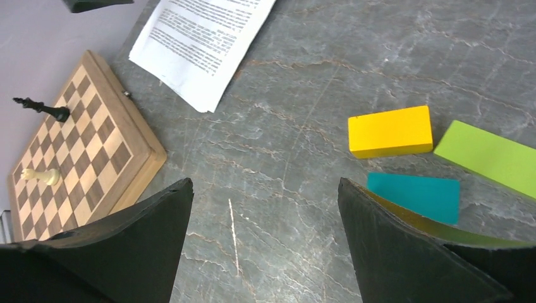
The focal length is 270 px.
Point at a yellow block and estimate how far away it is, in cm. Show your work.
Pixel: (389, 131)
Edges: (387, 111), (392, 155)
Apparent size = √((392 − 387)² + (155 − 111)²) = 44 px
True size ≈ 3.1 cm
Depth = focal length × true size / apparent size = 270 × 3.1 / 44 = 19.0 cm
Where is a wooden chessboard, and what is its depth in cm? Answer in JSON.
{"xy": [83, 139], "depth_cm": 38.1}
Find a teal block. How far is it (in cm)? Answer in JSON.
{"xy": [414, 197], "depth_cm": 16.1}
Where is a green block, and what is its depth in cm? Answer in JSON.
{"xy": [490, 158], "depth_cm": 15.7}
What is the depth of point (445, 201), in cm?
15.3
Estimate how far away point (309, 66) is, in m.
0.249
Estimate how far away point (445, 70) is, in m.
0.191
